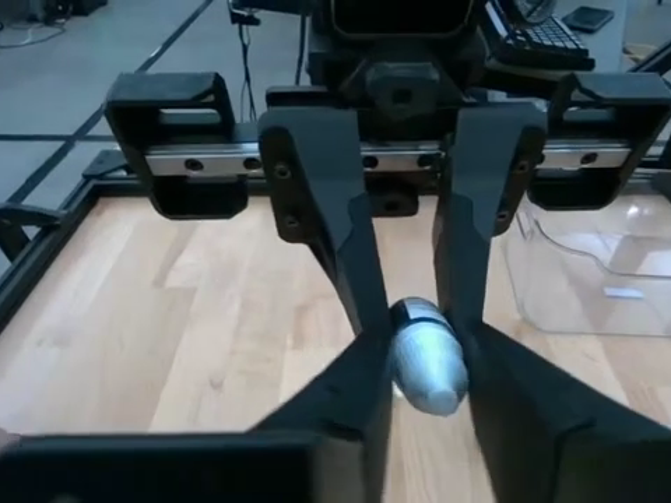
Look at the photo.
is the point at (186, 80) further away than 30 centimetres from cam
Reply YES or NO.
NO
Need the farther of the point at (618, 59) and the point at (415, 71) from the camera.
the point at (618, 59)
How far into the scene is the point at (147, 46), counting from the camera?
361.6 centimetres
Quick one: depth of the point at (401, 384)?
9.8 centimetres
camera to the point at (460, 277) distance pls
12.3 centimetres
